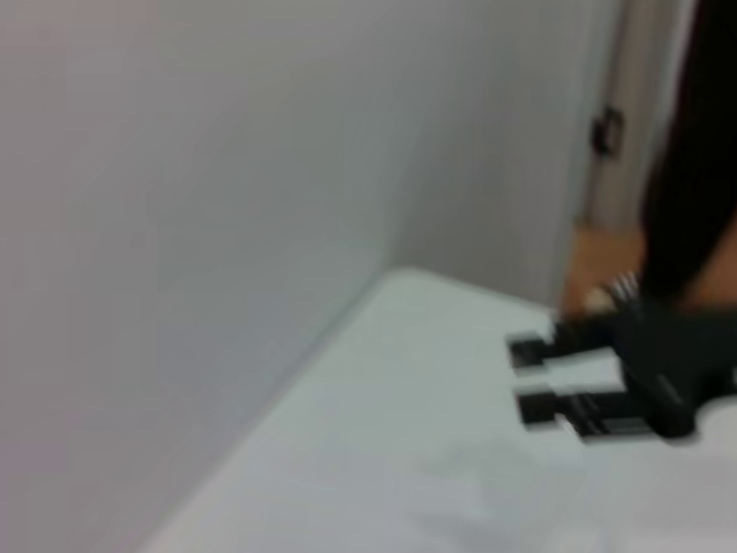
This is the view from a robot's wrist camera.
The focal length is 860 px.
1. Quick one: depth of the surface at <662, 490>?
1) 75 inches
2) 41 inches
3) 12 inches
4) 22 inches
4
2. please estimate depth for the surface at <144, 47>
1) 10 inches
2) 16 inches
2
3. Between the surface at <645, 170> and the surface at <235, 180>, what's closest to the camera?
1) the surface at <235, 180>
2) the surface at <645, 170>
1
4. The surface at <374, 24> — depth?
1) 47 inches
2) 33 inches
3) 23 inches
3
5. the camera and the surface at <436, 457> more than 60 inches apart?
1) No
2) Yes
1
6. Need depth of the surface at <136, 149> from the camera.
1) 16 inches
2) 9 inches
1
